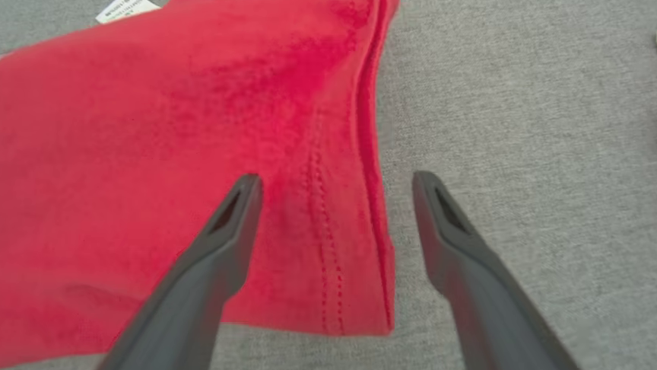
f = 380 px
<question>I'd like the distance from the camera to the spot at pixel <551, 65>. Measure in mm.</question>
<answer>About 163 mm.</answer>
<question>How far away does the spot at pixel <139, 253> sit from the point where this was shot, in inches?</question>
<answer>About 5 in.</answer>
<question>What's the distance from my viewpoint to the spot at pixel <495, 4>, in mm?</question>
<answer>About 175 mm.</answer>
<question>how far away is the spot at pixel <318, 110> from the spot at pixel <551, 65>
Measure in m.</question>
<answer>About 0.11 m.</answer>
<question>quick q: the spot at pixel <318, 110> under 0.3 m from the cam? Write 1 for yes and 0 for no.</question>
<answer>1</answer>
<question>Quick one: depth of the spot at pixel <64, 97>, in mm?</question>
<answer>About 121 mm.</answer>
